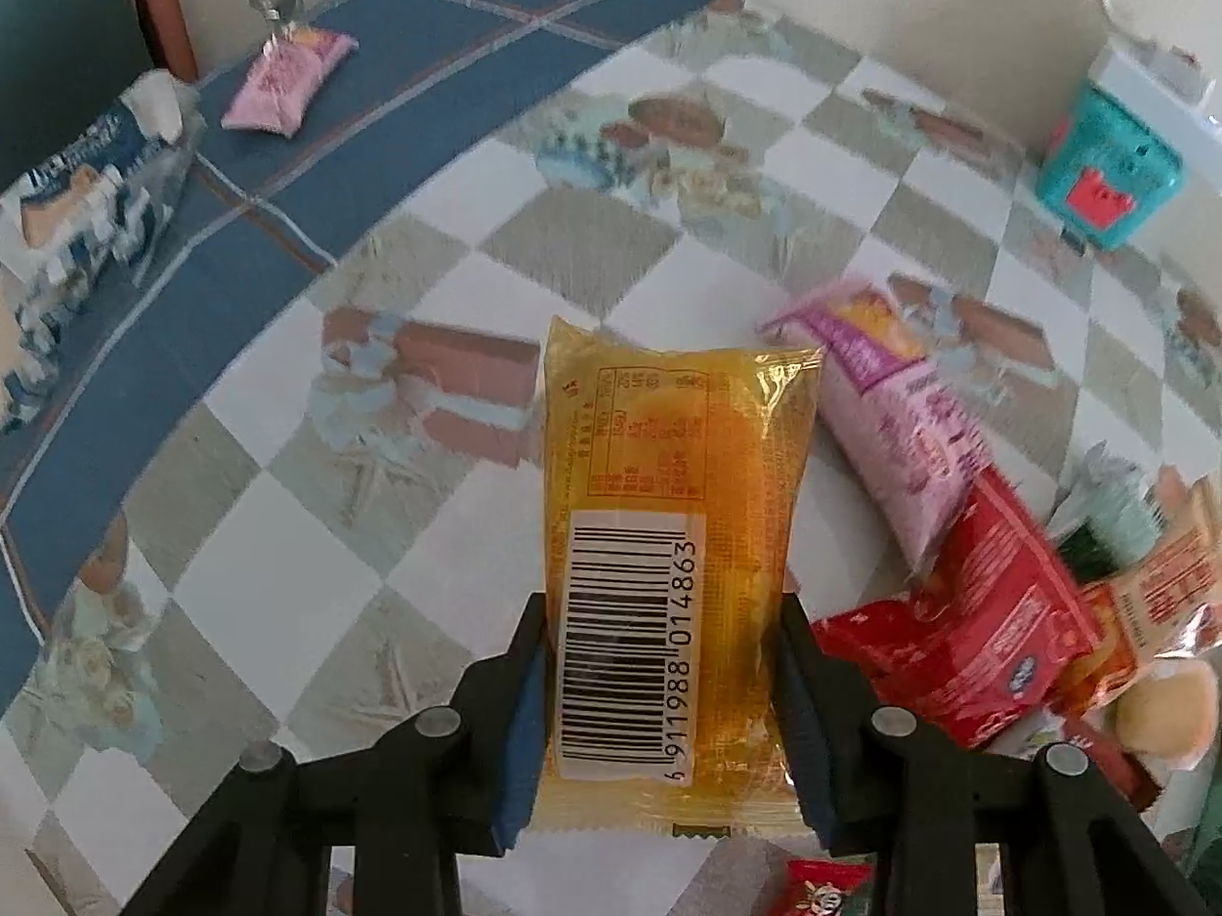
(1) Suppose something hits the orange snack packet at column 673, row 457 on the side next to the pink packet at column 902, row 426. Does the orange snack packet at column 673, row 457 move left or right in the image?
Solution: Left.
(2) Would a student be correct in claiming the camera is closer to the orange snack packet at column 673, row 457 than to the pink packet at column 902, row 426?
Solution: Yes.
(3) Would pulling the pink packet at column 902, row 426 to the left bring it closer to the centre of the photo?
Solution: Yes.
